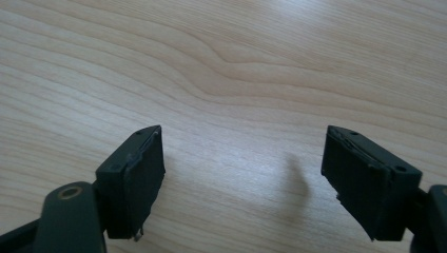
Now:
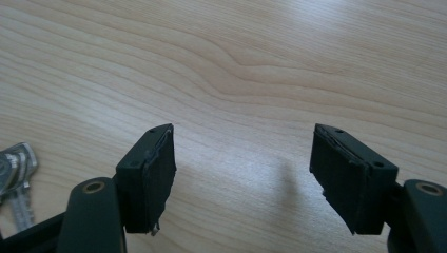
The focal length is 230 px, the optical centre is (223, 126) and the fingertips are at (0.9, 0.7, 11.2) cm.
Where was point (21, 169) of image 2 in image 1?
out of view
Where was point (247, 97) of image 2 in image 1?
[235, 98]
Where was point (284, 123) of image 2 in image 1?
[275, 126]
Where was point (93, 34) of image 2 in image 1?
[55, 25]
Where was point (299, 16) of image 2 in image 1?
[287, 8]
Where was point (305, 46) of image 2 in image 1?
[294, 42]
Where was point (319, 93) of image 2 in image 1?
[311, 92]
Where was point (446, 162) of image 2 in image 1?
[438, 163]
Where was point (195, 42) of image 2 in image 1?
[175, 36]
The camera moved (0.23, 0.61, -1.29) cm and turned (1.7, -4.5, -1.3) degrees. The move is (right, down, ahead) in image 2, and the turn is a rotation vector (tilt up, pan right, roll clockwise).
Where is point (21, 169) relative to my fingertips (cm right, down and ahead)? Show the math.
Same point in image 1: out of view, so can't triangulate
Depth by eye: about 11.6 cm
Right of the camera = (x - centre x) * depth / focal length = (21 - 223) * 11.6 / 230 = -10.2 cm
Down from the camera = (y - centre y) * depth / focal length = (169 - 126) * 11.6 / 230 = 2.2 cm
Offset = (right, down, depth) - fingertips = (-10.2, 2.2, 11.6) - (0.9, 0.7, 11.2) = (-11.1, 1.5, 0.4) cm
Between the fingers? no
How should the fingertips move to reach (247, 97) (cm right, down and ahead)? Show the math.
Same point in image 1: (235, 98)
Lens distortion: small
With the camera's turn undone = (235, 98) rotated by (-1.7, 4.5, 1.3) degrees = (254, 105)
Shift in y = 105 - 97 = 8 px, too small to triangulate
Depth by eye: about 14.0 cm
Right of the camera = (x - centre x) * depth / focal length = (247 - 223) * 14.0 / 230 = 1.5 cm
Down from the camera = (y - centre y) * depth / focal length = (97 - 126) * 14.0 / 230 = -1.8 cm
Offset = (right, down, depth) - fingertips = (1.5, -1.8, 14.0) - (0.9, 0.7, 11.2) = (0.6, -2.5, 2.8) cm
Between the fingers? no
